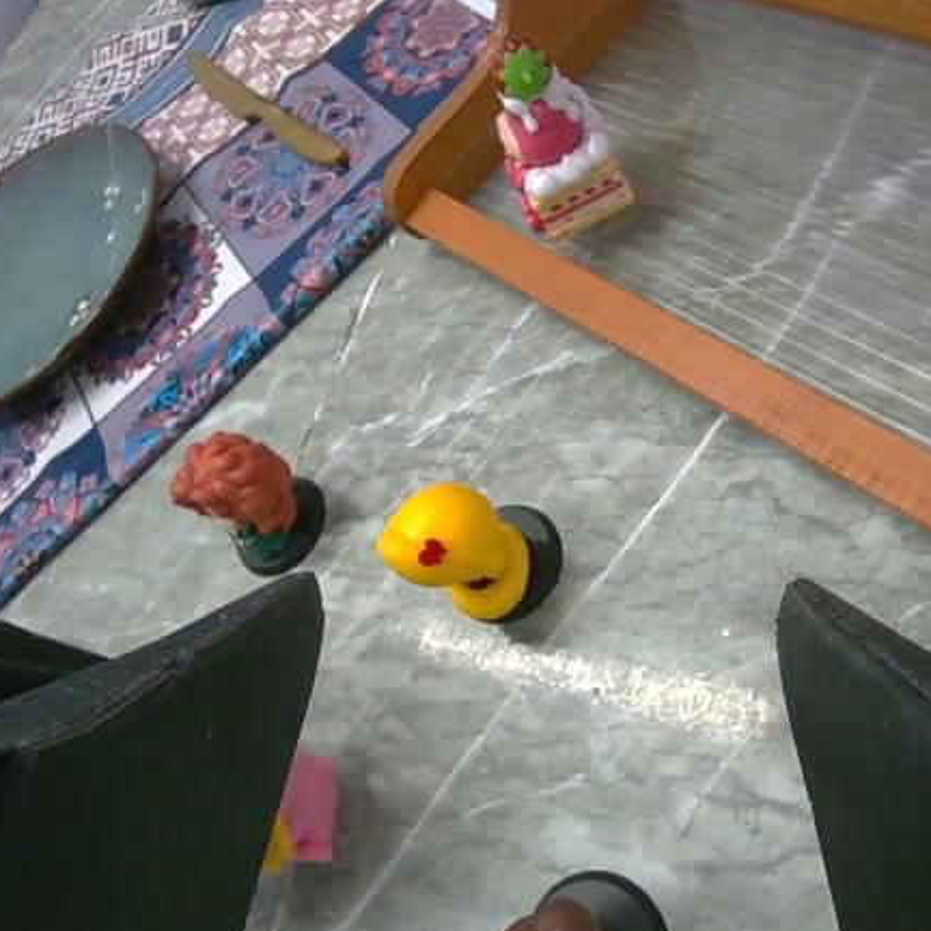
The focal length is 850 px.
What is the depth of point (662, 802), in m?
0.266
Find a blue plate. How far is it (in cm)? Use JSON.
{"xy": [18, 281], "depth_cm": 52.9}
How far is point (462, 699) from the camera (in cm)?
30.7
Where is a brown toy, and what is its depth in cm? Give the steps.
Position in the image: (233, 481)
Opposite edges: (191, 445), (310, 552)
Span in pixels = √((310 − 191)² + (552 − 445)²) = 160 px
True span ≈ 6.5 cm
Depth = focal length × true span ÷ span in pixels = 850 × 6.5 ÷ 160 = 34.5 cm
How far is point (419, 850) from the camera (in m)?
0.290
